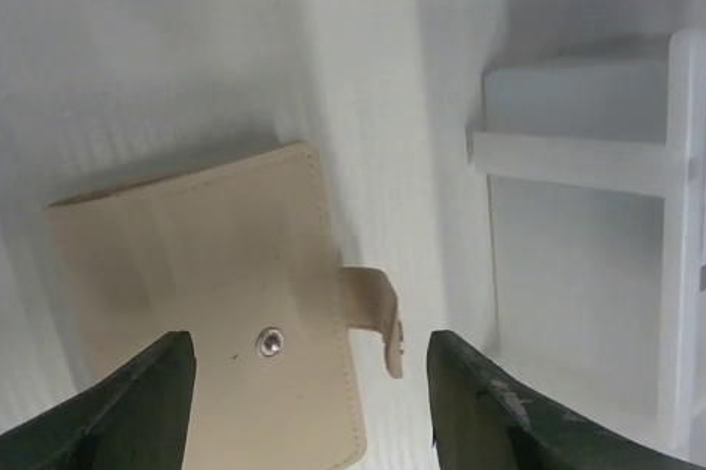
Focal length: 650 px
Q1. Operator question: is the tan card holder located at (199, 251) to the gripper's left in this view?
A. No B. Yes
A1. B

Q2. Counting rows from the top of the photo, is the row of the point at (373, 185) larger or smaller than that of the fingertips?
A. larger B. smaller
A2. B

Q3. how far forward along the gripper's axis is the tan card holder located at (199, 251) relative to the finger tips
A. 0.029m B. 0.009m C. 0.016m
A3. A

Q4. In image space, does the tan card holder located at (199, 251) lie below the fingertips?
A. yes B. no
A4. B

